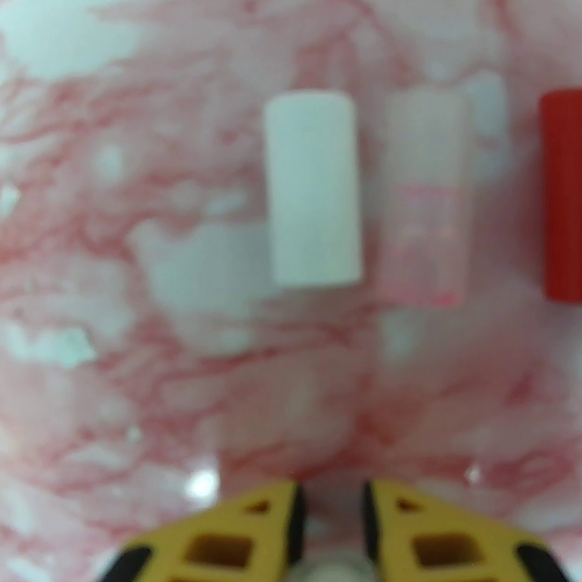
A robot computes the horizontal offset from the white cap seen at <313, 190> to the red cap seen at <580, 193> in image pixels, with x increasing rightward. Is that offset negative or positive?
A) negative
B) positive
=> B
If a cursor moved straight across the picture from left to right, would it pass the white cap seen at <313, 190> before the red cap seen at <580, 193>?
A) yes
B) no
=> A
